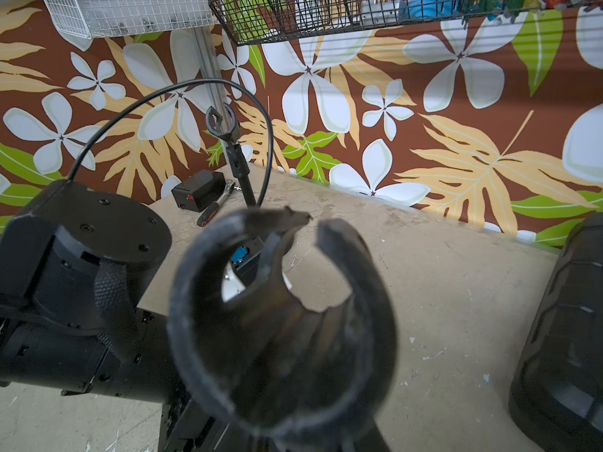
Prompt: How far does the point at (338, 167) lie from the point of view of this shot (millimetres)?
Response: 594 millimetres or so.

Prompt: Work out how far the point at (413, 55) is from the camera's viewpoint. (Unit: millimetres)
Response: 395 millimetres from the camera.

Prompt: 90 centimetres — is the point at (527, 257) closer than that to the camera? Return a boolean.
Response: true

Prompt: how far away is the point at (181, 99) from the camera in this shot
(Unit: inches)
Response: Its depth is about 26.1 inches.

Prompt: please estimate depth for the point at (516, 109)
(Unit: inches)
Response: Roughly 13.9 inches from the viewpoint.

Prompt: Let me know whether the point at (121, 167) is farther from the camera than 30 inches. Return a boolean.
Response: false

